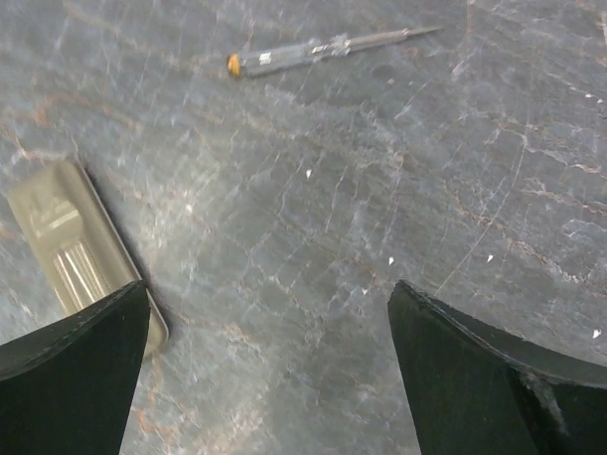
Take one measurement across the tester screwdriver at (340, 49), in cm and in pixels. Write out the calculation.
Physical span: about 11.1 cm
Opposite edges: (227, 68), (406, 39)
Span in pixels = sqrt((406 - 227)^2 + (68 - 39)^2) = 181 px
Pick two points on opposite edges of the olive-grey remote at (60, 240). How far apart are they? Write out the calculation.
Physical span: about 5.2 cm
Opposite edges: (34, 254), (107, 215)
Span in pixels = sqrt((107 - 34)^2 + (254 - 215)^2) = 83 px
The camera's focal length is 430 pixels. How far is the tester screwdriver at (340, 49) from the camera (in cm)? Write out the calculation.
Distance = focal length * physical span / span in pixels = 430 * 11.1 / 181 = 26.4 cm
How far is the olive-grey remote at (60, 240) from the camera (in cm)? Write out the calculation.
Distance = focal length * physical span / span in pixels = 430 * 5.2 / 83 = 26.9 cm
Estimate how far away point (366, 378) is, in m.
0.25
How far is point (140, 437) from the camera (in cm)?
26.5
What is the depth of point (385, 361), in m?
0.25
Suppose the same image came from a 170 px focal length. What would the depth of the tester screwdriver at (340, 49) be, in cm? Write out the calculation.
Distance = focal length * physical span / span in pixels = 170 * 11.1 / 181 = 10.4 cm
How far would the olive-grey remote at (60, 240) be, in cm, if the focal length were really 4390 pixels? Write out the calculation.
Distance = focal length * physical span / span in pixels = 4390 * 5.2 / 83 = 275.0 cm
